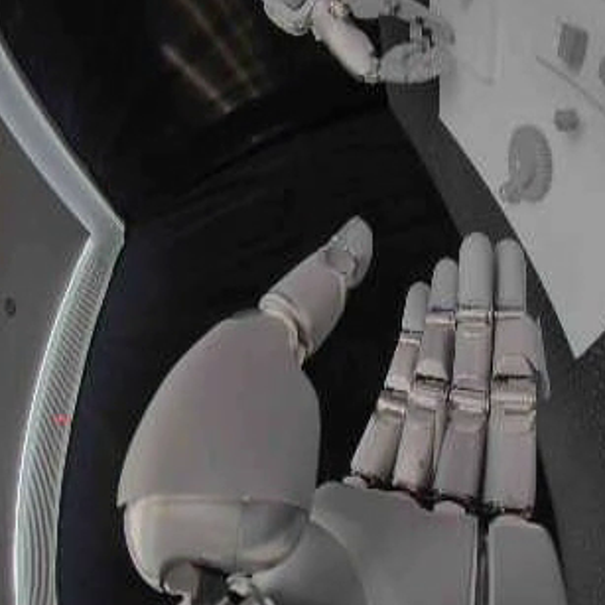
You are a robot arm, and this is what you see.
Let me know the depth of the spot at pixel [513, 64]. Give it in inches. 6.6 in.
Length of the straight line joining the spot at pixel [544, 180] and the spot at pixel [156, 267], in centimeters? Somewhere around 171.4 cm.
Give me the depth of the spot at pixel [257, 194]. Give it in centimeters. Maybe 141.4 cm.
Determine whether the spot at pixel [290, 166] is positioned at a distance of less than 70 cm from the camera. no
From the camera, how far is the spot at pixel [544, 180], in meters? Approximately 0.167 m.
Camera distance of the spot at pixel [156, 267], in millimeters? Close to 1501 mm.
